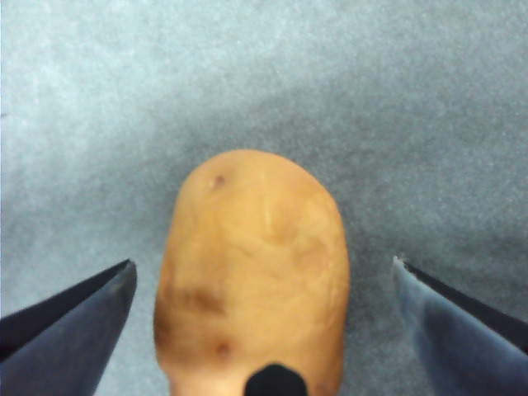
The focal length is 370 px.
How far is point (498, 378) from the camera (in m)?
0.084
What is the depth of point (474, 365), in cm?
9.2
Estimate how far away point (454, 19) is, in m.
0.155
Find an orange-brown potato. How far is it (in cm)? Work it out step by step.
Position in the image: (256, 272)
Opposite edges: (251, 149), (251, 375)
Apparent span = 375 − 149 = 226 px
True span ≈ 6.3 cm
Distance from the camera = focal length × true span / apparent span = 370 × 6.3 / 226 = 10.3 cm
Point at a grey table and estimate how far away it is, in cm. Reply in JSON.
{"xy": [99, 99], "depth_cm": 16.9}
